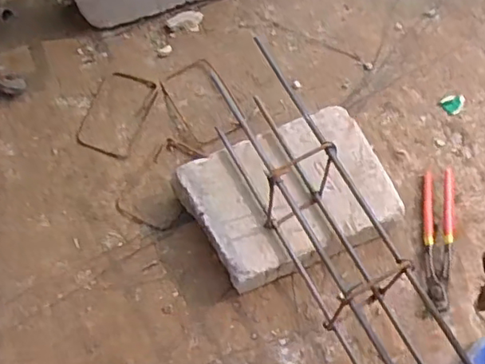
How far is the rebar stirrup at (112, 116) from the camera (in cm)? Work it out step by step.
Edges: (135, 75), (98, 153)
Real size ~ 13.8 cm
Size in pixels = sqrt((135 - 98)**2 + (153 - 75)**2) = 86 px
Focal length ~ 580 px
Depth = focal length * real size / size in pixels = 580 * 13.8 / 86 = 93.1 cm
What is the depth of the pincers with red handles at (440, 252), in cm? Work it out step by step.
Edges: (445, 170), (445, 312)
Real size ~ 21.2 cm
Size in pixels = 312 - 170 = 142 px
Depth = focal length * real size / size in pixels = 580 * 21.2 / 142 = 86.6 cm
